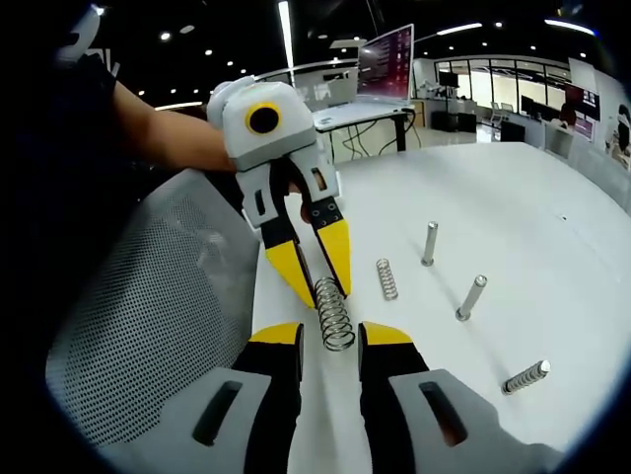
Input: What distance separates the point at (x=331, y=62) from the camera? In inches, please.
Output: 163.3
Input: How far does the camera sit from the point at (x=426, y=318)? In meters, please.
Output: 0.179
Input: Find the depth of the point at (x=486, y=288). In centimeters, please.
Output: 18.1
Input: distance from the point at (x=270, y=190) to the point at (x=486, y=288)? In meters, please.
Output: 0.251
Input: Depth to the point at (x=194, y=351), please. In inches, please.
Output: 6.2
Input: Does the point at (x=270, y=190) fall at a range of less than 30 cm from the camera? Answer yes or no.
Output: yes
